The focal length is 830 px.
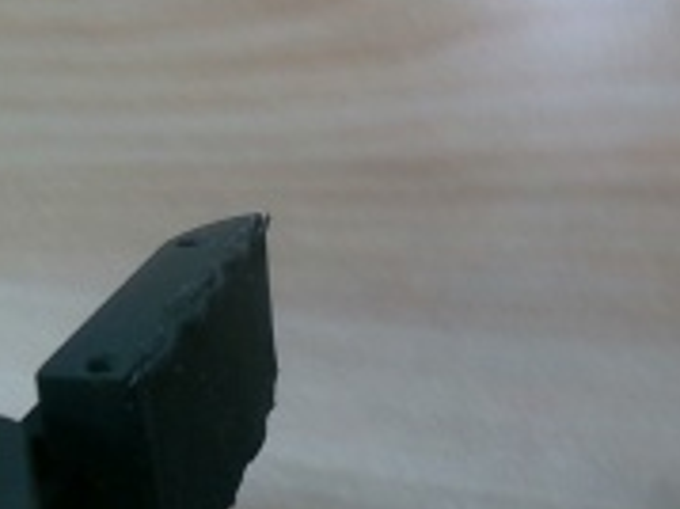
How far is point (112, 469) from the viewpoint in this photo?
0.233 feet

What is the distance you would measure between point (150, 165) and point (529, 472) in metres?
0.09

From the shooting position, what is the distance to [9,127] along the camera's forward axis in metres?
0.17

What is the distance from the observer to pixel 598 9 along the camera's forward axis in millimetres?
178

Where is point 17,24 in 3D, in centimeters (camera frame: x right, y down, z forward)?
(-6.8, -5.0, 18.9)

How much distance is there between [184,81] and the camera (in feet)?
0.58

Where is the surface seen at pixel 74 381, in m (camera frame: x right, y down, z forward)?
(-0.020, 0.010, 0.069)

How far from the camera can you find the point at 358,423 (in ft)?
0.43

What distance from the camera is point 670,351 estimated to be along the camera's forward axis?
0.13 metres

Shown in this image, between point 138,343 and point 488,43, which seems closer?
point 138,343

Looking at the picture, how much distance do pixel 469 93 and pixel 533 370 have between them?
0.06 meters

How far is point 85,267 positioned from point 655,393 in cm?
10.0

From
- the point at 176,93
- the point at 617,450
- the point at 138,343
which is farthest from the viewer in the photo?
the point at 176,93

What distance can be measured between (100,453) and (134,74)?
0.12 metres

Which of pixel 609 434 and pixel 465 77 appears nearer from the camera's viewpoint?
pixel 609 434

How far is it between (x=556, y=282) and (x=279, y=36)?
3.26 inches

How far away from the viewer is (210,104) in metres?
0.17

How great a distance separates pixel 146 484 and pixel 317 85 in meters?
0.12

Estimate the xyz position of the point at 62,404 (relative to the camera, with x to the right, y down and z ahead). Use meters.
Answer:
(-0.021, 0.012, 0.070)

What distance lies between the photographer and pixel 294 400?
5.35 inches

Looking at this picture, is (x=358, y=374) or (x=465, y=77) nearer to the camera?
(x=358, y=374)

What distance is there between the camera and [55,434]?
0.233 feet

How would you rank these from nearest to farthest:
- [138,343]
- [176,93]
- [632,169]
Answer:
[138,343], [632,169], [176,93]
